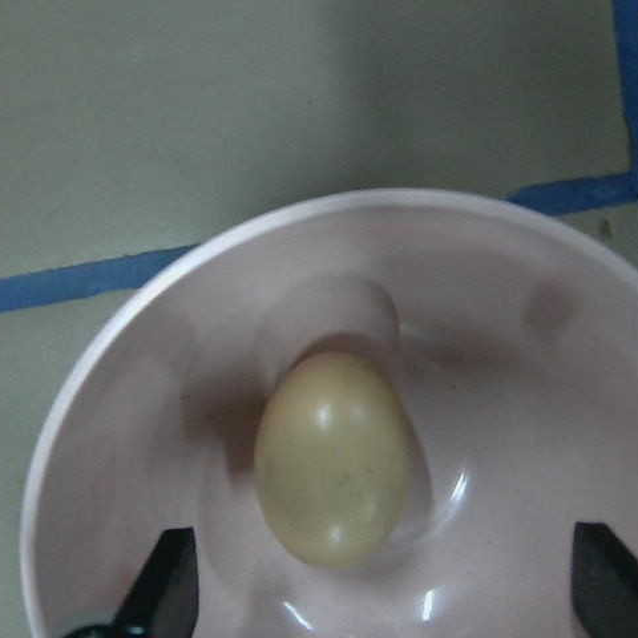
Q1. Which gripper-frame move puts the fingers right at the egg? Write numbers in words.
A1. Left one centimetre, up three centimetres and back zero centimetres.

